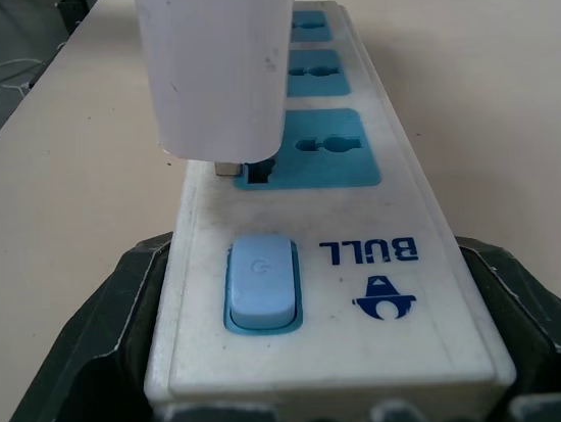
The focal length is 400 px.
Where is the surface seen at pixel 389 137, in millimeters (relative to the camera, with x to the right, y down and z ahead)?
(27, -19, 102)

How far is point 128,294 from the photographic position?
0.067 m

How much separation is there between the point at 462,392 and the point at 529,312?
1.7 centimetres

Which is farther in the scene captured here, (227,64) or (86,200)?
(86,200)

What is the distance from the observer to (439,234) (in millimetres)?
77

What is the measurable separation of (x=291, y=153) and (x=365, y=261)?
1.38 inches

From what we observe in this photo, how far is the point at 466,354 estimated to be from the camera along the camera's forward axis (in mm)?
61

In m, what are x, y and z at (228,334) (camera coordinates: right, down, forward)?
(-0.008, 0.019, 0.064)

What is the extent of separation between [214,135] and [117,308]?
0.033 metres

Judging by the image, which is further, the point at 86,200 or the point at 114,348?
the point at 86,200

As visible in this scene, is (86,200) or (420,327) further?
(86,200)

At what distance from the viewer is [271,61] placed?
6.4cm

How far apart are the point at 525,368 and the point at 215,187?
0.211ft

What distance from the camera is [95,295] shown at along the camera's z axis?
68 millimetres

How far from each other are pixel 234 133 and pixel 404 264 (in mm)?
38

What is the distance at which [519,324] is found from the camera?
0.209 feet

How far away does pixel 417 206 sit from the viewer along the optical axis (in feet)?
0.271

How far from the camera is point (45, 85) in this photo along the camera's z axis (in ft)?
0.660

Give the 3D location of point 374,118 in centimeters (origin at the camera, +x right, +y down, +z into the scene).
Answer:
(2.5, -2.5, 10.8)

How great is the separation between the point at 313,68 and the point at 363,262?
81mm

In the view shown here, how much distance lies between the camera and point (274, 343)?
0.206 ft
